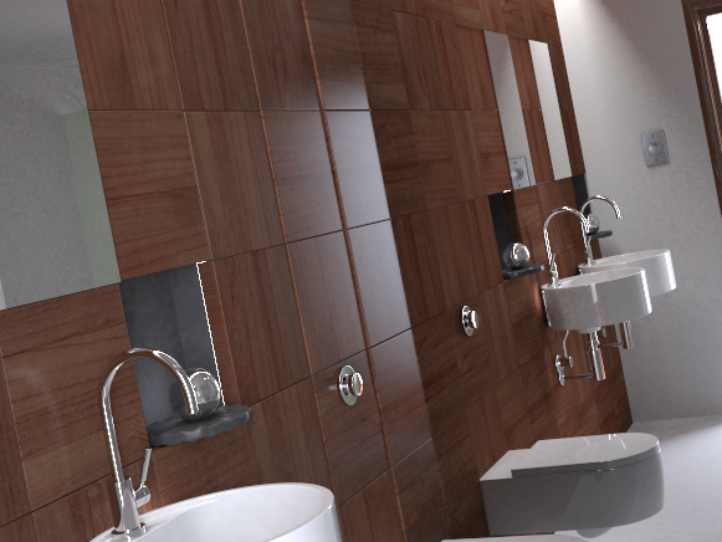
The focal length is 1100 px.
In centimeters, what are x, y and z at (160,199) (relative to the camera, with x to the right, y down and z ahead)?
(-39, -14, 219)

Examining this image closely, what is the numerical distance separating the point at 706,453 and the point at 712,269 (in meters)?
0.49

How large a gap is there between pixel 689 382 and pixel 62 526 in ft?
5.56

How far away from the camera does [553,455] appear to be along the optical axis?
3.05m

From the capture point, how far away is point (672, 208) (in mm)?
2818

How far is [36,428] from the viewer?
5.92ft

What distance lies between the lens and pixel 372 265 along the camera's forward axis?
2.99 meters

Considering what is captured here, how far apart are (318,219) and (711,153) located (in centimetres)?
101

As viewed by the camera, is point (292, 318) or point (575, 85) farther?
point (575, 85)

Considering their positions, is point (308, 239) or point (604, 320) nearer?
point (308, 239)

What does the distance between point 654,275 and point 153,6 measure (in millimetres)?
1448

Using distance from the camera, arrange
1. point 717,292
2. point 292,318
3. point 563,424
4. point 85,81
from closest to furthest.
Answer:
point 85,81 < point 292,318 < point 717,292 < point 563,424

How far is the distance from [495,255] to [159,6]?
1203 mm

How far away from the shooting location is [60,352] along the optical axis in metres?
1.88

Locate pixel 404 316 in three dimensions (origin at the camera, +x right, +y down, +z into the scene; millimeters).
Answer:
(124, 128, 3134)

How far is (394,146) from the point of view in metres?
3.12

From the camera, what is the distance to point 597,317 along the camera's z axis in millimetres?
2940

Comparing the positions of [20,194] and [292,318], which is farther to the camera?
[292,318]

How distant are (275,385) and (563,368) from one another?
91 centimetres

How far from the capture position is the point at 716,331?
9.24ft

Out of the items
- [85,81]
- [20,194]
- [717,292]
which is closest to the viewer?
[20,194]

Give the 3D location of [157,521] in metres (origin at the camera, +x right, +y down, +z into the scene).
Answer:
(-0.35, 0.43, 1.95)

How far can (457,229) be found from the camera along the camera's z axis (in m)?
3.07
